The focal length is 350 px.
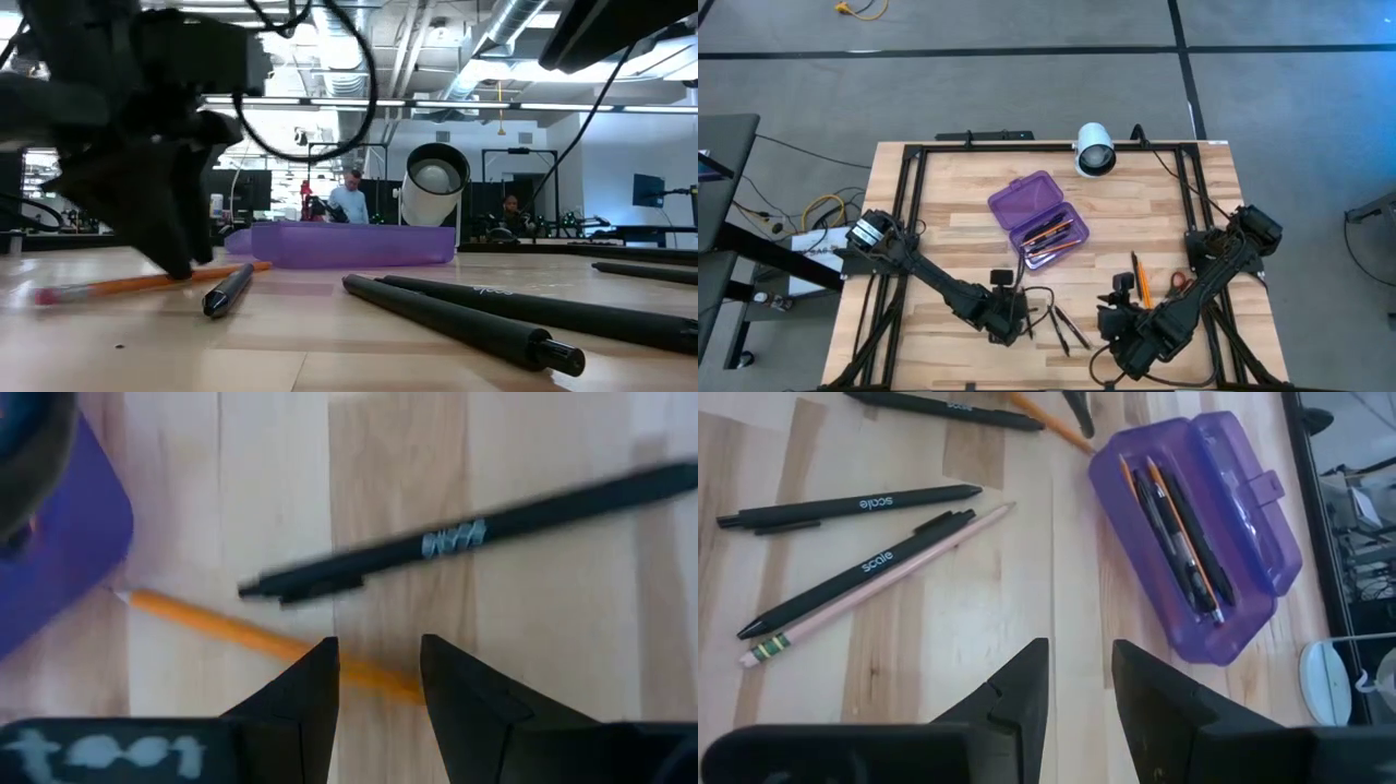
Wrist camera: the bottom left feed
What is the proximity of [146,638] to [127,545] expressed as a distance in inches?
1.48

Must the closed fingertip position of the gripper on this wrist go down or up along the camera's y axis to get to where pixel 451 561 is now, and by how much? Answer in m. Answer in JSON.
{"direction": "up", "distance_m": 0.029}

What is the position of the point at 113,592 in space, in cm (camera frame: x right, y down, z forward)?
(-9.8, 0.1, 14.4)

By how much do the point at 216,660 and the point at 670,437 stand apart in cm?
16.1

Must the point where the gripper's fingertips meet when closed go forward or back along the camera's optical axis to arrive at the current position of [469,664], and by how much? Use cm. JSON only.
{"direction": "back", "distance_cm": 2.7}

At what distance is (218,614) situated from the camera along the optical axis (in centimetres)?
13.2

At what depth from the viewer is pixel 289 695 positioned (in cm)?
6.8

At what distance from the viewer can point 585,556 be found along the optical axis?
104 mm

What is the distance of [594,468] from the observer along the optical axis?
0.339 ft

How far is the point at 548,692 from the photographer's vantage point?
0.106m

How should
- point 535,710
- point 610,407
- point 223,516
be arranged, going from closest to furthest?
point 535,710
point 610,407
point 223,516

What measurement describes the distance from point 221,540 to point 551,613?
0.379 feet

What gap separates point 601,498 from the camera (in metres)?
0.096

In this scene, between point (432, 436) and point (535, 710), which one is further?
point (432, 436)

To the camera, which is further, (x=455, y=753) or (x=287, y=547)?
(x=287, y=547)

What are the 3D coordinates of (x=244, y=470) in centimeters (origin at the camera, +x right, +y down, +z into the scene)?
(-3.9, -4.5, 13.1)

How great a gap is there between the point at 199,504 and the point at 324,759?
4.14 inches

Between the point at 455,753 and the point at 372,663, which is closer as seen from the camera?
the point at 455,753

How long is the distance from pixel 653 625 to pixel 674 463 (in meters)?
0.045

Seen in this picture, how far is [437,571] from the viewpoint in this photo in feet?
0.374

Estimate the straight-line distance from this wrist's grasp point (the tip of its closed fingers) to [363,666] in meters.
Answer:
0.012

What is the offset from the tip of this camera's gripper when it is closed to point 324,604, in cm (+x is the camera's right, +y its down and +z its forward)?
(-1.9, -1.5, 1.3)

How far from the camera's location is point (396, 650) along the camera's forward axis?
117mm

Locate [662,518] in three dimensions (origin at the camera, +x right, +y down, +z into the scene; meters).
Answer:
(0.088, -0.021, 0.099)

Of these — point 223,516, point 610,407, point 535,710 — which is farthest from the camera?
point 223,516

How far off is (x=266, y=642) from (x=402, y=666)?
4.9cm

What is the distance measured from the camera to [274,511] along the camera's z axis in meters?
0.128
